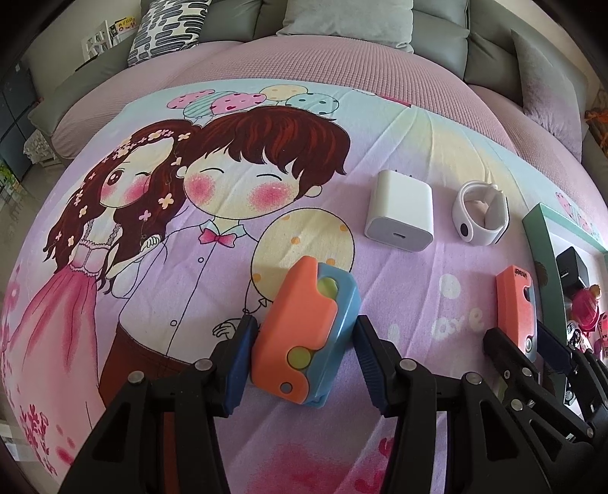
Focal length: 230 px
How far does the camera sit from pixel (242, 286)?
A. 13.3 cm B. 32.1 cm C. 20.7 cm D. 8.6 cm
A
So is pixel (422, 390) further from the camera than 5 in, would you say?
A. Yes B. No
B
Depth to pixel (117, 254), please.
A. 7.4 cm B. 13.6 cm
B
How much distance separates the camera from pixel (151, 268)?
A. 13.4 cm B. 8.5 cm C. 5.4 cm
A
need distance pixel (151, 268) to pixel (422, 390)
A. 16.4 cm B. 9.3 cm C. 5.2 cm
A
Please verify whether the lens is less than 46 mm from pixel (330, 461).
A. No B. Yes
A
